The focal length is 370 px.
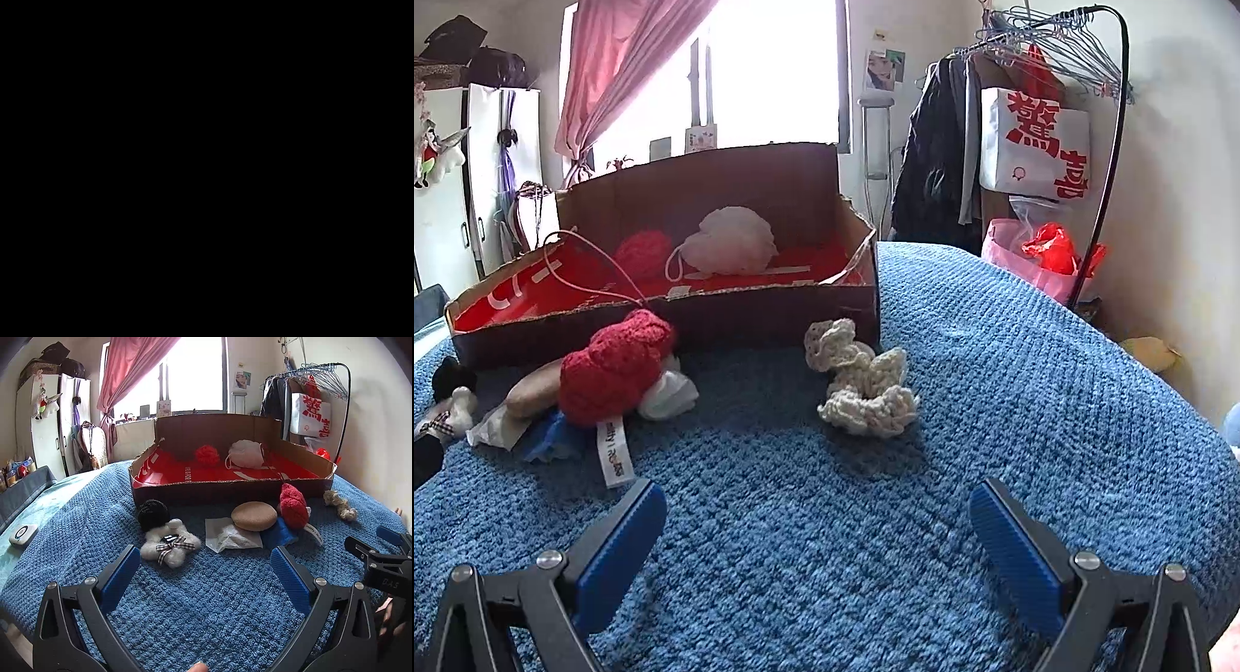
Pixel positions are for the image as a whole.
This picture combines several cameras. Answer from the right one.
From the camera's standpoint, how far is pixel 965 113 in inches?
37.50

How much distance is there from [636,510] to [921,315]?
23.9cm

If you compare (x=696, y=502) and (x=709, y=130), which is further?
(x=709, y=130)

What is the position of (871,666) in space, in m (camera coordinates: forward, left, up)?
(0.067, -0.013, -0.084)

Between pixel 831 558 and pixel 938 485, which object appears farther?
pixel 938 485

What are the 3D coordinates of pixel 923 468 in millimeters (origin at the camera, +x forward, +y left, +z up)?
(136, -38, -52)

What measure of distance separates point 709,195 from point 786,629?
44.1cm

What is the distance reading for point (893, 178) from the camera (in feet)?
5.867

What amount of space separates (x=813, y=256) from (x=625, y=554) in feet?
1.271

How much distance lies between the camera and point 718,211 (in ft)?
1.237

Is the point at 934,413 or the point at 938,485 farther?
the point at 934,413

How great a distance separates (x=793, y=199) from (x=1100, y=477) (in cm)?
41.0

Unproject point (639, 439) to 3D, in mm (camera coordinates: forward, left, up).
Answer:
(151, 87, -46)

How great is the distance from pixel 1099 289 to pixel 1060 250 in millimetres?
351

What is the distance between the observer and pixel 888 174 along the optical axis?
5.860ft

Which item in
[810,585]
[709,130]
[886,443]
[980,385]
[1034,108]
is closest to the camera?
[810,585]

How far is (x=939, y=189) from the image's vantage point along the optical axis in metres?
1.086

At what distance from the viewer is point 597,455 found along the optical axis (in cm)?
13.8

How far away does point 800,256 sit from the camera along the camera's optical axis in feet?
1.419

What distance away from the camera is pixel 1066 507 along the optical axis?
10.9 cm

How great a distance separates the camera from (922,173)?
3.694ft

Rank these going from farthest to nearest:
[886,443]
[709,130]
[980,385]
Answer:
[709,130] → [980,385] → [886,443]

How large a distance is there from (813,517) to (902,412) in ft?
0.190
